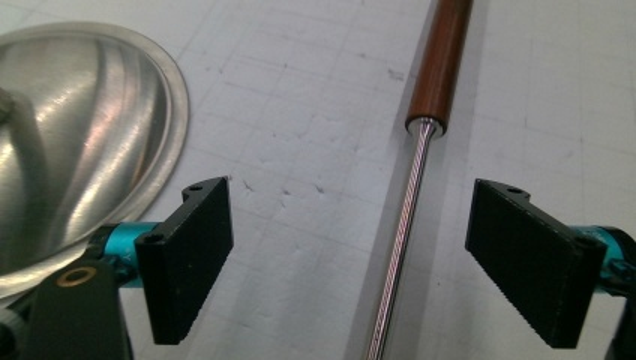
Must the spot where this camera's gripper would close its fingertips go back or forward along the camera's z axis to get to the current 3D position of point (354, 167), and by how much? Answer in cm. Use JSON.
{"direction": "forward", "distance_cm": 2.9}

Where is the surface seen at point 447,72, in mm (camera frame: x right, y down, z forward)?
(57, -48, 144)

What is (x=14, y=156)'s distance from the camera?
0.434 feet

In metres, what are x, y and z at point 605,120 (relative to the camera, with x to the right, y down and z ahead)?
(0.136, -0.028, 0.153)

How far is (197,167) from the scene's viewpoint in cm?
14.3

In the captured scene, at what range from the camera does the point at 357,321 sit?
11.5cm

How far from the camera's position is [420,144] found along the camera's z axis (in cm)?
13.7

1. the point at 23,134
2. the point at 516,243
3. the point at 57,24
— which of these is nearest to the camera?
the point at 516,243

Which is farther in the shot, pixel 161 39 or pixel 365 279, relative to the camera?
pixel 161 39

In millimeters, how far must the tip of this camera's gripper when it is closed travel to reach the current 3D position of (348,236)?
21

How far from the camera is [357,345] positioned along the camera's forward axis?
0.367 ft

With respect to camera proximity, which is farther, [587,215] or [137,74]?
[137,74]

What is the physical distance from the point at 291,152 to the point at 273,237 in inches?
1.56

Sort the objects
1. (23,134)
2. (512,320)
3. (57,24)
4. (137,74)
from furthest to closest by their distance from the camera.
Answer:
(57,24) > (137,74) > (23,134) > (512,320)

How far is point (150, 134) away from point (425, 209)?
12.4 cm

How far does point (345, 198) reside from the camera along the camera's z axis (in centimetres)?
13.6

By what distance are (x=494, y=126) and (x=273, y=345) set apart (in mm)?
134

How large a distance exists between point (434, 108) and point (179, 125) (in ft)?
0.37

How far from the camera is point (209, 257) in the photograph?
0.08 m

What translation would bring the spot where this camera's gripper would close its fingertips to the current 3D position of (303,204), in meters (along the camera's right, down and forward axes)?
(-0.015, 0.003, 0.021)

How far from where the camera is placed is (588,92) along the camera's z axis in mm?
160

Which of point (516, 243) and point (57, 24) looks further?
point (57, 24)

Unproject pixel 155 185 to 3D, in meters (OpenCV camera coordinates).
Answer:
(-0.068, 0.002, 0.136)

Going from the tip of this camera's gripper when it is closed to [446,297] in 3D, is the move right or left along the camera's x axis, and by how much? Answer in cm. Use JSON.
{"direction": "right", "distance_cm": 3.7}

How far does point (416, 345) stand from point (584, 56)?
17.3cm

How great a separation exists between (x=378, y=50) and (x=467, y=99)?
0.173 ft

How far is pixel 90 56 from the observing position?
160 mm
